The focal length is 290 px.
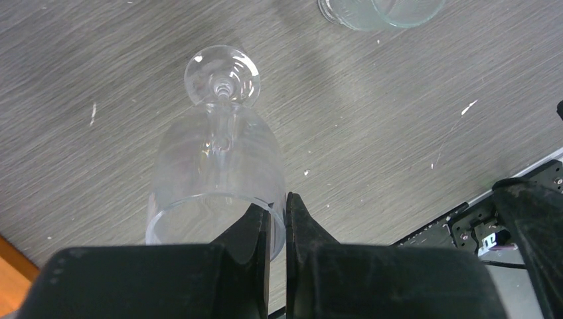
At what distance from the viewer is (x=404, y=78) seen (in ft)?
1.119

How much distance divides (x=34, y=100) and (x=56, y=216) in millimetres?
129

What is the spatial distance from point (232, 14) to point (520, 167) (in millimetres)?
476

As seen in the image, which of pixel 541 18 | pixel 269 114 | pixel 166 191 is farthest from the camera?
pixel 541 18

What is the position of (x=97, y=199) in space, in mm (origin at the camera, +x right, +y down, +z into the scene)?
(-206, 44, 318)

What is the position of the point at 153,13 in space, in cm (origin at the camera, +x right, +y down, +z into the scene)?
(-11.8, -13.5, 26.1)

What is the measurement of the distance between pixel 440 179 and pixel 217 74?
34.6cm

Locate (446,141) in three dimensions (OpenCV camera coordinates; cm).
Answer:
(22.7, -2.5, 39.2)

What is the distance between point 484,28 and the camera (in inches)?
13.32

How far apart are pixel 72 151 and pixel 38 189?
58 mm

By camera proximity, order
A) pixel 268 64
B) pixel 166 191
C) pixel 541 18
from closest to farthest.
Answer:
pixel 166 191 → pixel 268 64 → pixel 541 18

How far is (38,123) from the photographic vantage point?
0.276 metres

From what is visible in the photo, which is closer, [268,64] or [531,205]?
[531,205]

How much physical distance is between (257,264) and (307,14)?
0.915ft

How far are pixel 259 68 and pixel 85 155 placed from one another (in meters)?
0.204

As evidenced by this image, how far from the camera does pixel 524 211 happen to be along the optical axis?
9.7cm

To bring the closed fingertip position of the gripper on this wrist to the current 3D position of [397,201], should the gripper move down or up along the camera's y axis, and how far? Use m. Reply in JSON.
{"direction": "down", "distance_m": 0.041}

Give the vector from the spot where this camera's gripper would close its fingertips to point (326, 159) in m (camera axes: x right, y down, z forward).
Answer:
(0.060, -0.019, 0.213)

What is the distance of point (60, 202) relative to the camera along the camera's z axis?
0.311 metres

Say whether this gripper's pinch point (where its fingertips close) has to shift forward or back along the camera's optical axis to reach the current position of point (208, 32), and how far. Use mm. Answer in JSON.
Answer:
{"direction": "forward", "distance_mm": 128}

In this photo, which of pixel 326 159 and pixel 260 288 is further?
pixel 326 159

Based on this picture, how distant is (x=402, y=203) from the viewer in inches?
16.48

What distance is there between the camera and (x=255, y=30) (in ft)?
0.938

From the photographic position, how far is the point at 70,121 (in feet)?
0.924

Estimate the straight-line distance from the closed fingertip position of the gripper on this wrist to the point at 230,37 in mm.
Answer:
199

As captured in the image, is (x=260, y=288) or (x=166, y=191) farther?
(x=166, y=191)

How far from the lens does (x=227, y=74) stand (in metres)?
0.266
